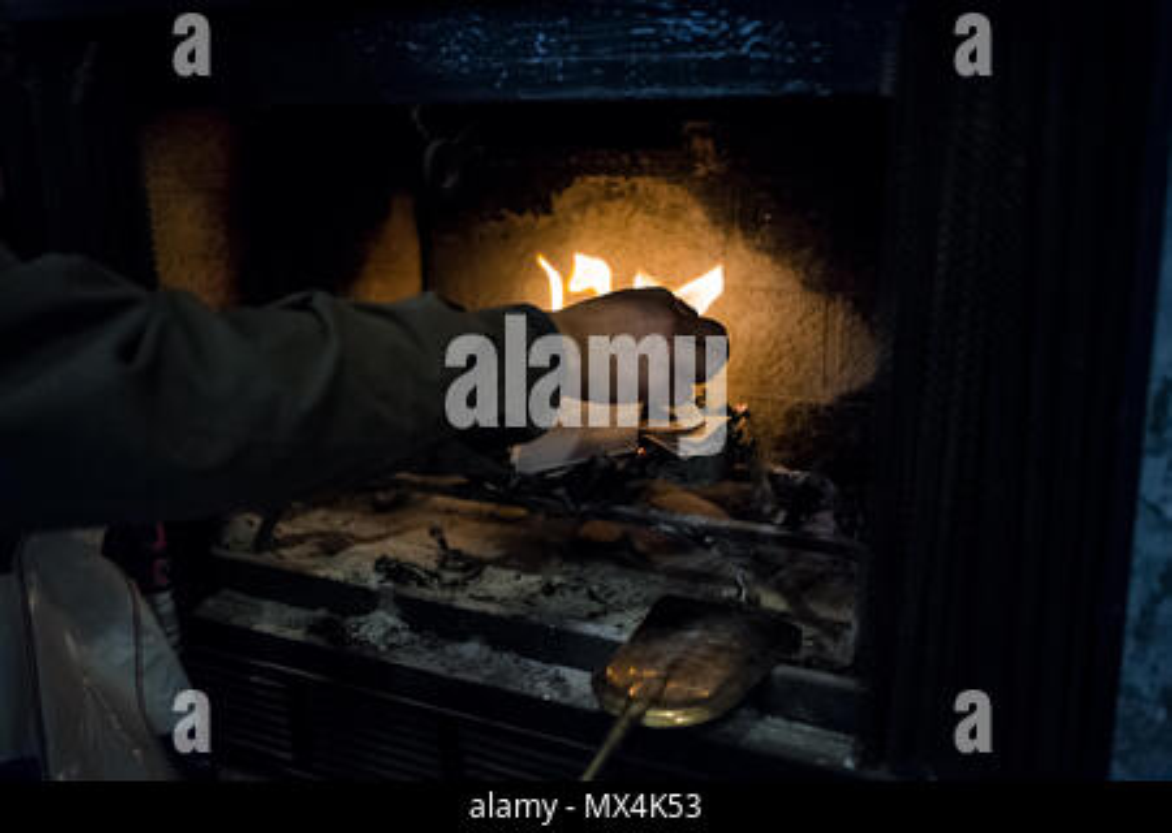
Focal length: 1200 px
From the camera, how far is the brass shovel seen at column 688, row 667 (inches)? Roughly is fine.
around 28 inches
